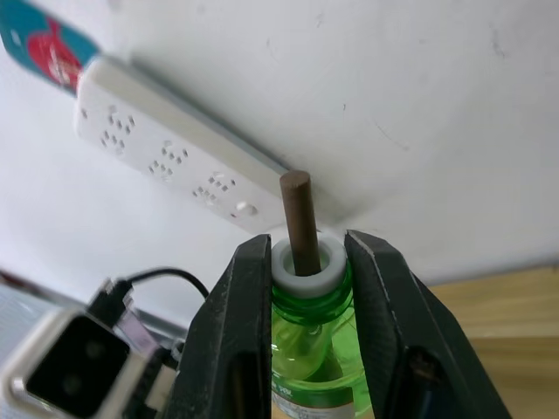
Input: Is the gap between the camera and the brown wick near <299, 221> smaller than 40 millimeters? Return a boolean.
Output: false
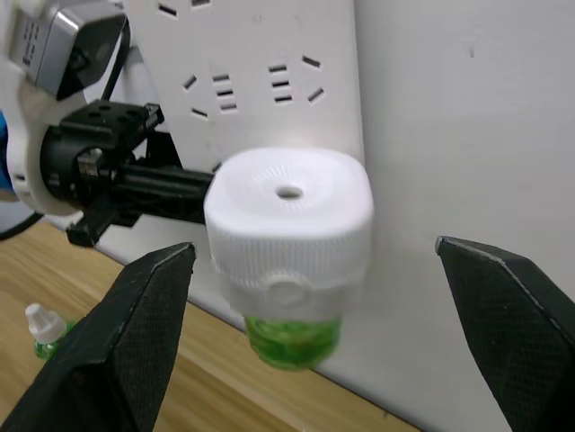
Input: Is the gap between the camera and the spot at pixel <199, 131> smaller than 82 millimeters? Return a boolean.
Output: false
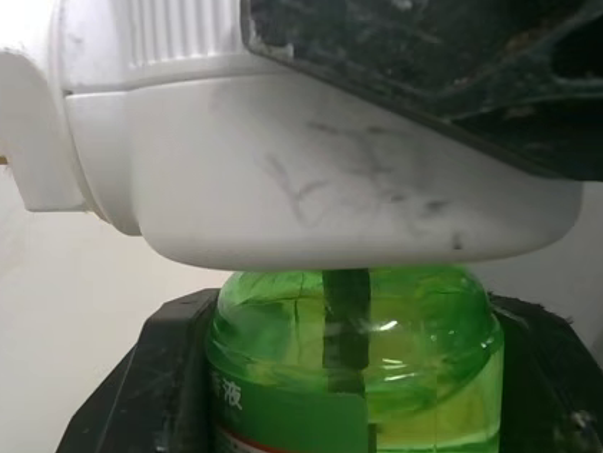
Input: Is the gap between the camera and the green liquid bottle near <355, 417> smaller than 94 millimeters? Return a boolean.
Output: true
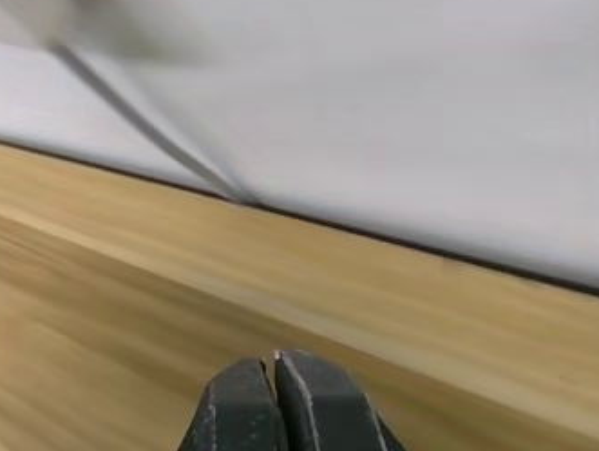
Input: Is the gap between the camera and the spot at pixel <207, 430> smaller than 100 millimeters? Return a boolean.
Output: true
